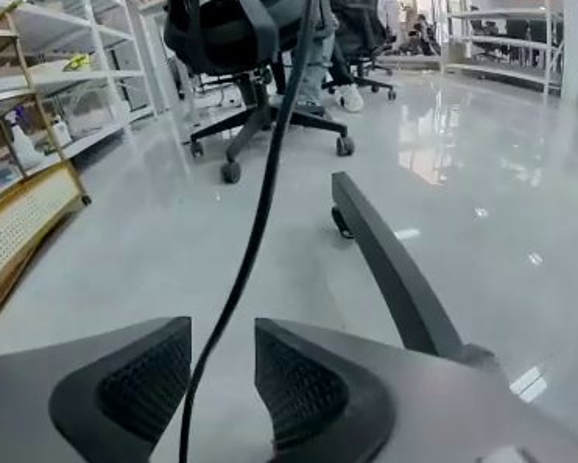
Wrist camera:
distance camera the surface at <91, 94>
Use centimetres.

166.3 cm

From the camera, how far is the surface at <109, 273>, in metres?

0.402 m

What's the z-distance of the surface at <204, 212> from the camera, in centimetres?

56.8 cm

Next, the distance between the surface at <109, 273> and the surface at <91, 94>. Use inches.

102.8 in

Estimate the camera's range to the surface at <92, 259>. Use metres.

0.433 m

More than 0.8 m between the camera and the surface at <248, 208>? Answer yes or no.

No

